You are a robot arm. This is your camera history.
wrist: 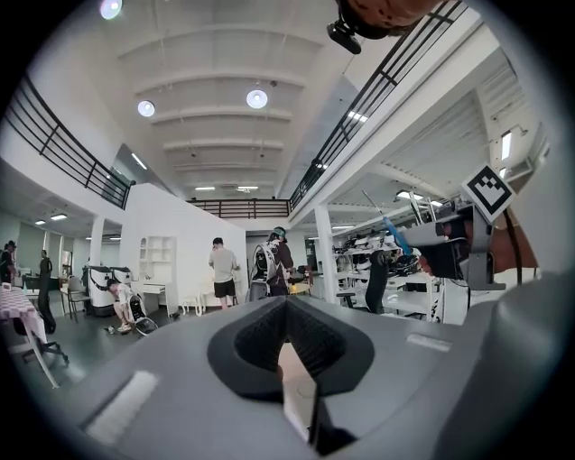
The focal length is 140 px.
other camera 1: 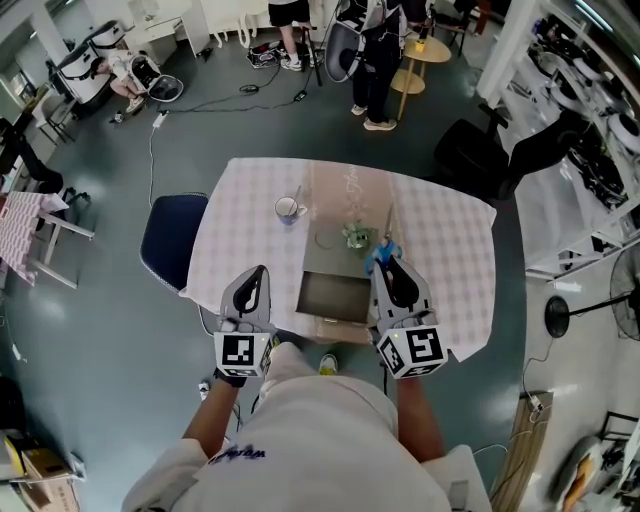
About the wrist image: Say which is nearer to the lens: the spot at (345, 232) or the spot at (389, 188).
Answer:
the spot at (345, 232)
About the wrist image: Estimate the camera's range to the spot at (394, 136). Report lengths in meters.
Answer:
about 1.21 meters
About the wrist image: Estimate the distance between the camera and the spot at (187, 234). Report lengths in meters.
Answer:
about 3.02 meters
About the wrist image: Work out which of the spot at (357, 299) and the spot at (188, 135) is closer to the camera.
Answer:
the spot at (357, 299)
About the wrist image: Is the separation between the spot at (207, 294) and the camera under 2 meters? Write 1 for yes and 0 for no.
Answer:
0
